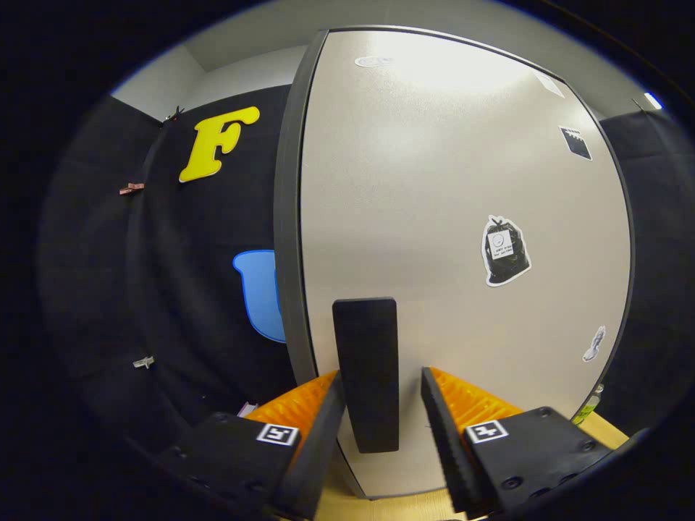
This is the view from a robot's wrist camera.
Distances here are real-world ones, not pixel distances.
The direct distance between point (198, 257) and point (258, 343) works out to 346 millimeters.
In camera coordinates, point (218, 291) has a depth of 627 millimeters.
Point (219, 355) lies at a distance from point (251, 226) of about 466 millimeters.
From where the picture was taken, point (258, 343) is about 631 millimeters away.
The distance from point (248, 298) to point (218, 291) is 101 millimeters.
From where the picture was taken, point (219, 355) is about 615 millimeters away.
